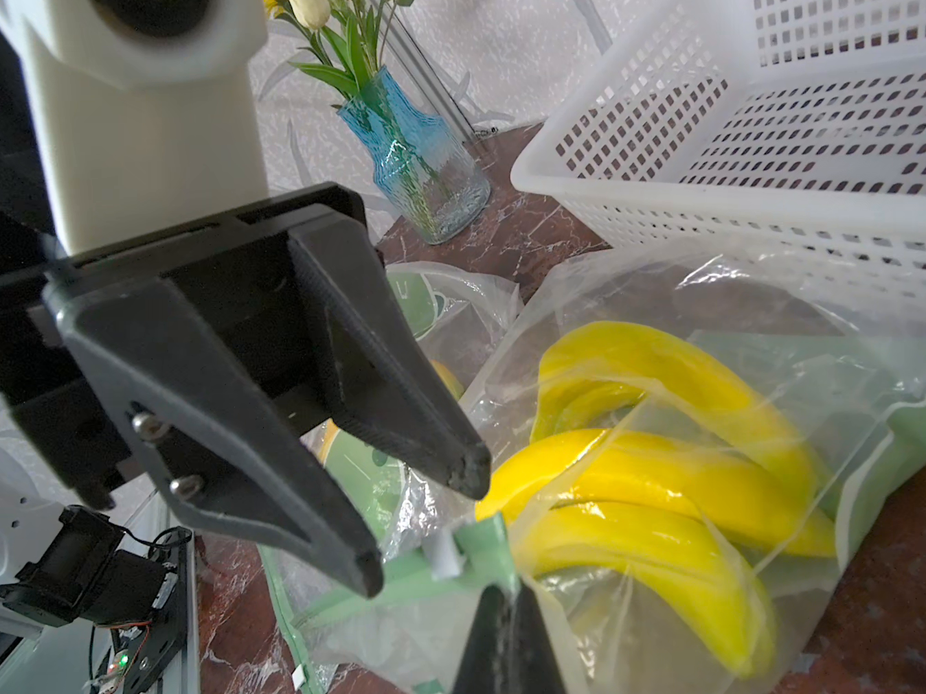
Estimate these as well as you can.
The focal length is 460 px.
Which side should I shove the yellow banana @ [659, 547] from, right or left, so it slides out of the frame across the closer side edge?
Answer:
left
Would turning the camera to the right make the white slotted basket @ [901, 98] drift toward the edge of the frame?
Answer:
no
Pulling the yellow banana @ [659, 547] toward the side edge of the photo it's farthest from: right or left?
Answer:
left
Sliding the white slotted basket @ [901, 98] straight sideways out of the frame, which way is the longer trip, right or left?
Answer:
left
